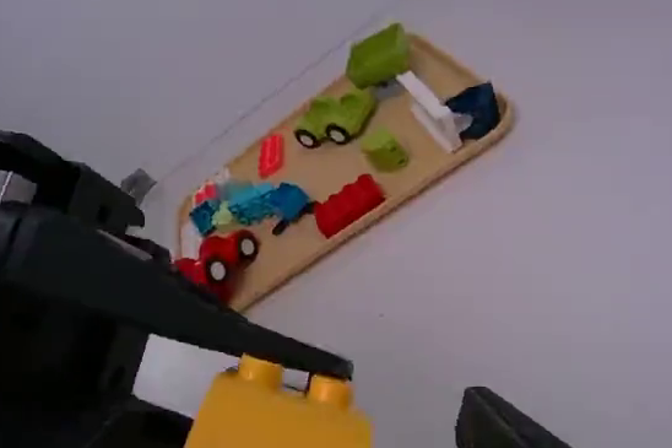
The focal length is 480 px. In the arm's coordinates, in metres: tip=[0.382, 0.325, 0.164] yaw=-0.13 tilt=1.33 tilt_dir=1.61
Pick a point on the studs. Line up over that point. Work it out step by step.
Studs: pixel (330, 390)
Going straight down, the gripper lands at: (301, 416)
Gap right in the image ≈ 0.005 m
Gap up in the image ≈ 0.005 m
Image right, in the arm's axes = (cos(yaw), sin(yaw)) = (cos(-0.13), sin(-0.13)) = (0.992, -0.130)
Image up, in the arm's axes = (-sin(yaw), cos(yaw)) = (0.130, 0.992)
Move = gap right × image right + gap up × image up = 0.005 × (0.992, -0.130) + 0.005 × (0.130, 0.992) = (0.006, 0.004) m
New position = tip + move = (0.382, 0.325) + (0.006, 0.004) = (0.388, 0.329) m
Length of the move = √(0.006² + 0.004²) = 0.007 m
Lined up already (within 0.02 m)? 0.007 < 0.02, so yes
